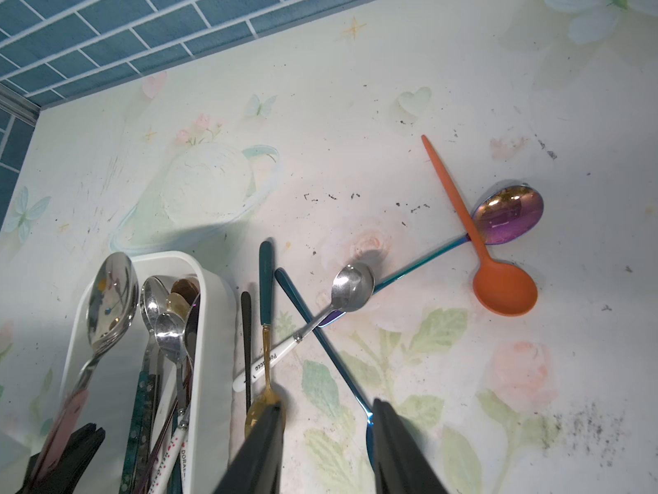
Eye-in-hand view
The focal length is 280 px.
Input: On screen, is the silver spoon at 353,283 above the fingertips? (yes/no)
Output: Yes
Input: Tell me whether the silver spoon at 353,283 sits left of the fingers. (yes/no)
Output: No
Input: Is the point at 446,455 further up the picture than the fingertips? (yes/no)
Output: No
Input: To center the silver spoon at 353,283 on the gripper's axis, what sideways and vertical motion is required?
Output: Right: 3.0 cm and down: 4.9 cm
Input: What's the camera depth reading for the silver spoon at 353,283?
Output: 25.4 cm
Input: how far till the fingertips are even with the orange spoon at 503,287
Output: 13.0 cm
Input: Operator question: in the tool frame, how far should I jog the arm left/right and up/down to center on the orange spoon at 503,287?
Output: Right: 15.0 cm and down: 3.6 cm
